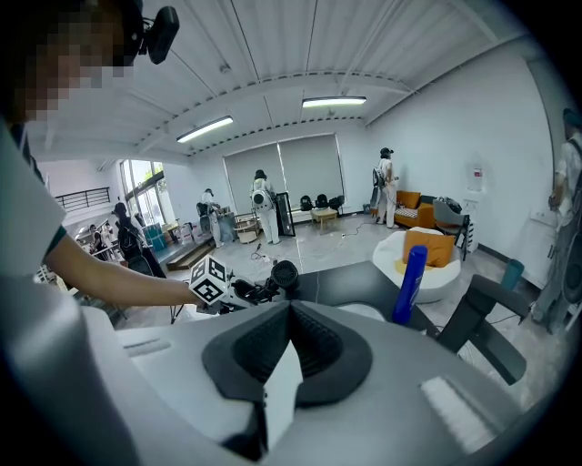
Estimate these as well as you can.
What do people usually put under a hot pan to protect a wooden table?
A trivet or heatproof mat
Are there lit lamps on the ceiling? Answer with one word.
Yes
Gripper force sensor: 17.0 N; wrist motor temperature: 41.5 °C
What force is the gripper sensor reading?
17.0 N
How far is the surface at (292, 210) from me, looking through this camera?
4.33 m from the camera.
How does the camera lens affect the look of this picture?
The wide fisheye lens bends straight lines and leaves the corners dark.
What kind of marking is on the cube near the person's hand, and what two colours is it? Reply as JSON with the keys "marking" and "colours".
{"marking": "square blocky code pattern", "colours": ["black", "white"]}
